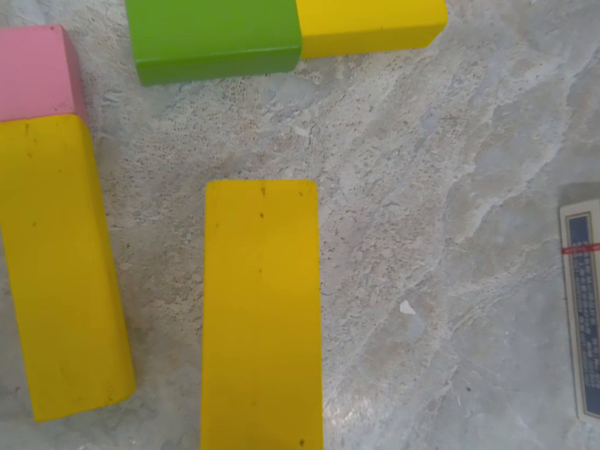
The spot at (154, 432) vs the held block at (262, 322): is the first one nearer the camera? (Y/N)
N
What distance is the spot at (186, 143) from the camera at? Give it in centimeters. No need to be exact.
14 centimeters
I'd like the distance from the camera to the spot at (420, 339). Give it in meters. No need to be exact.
0.16 meters
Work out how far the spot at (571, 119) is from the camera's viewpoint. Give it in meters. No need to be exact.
0.18 meters
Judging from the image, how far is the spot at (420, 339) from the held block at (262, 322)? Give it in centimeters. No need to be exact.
9 centimeters
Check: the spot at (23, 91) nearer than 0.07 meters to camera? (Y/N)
N
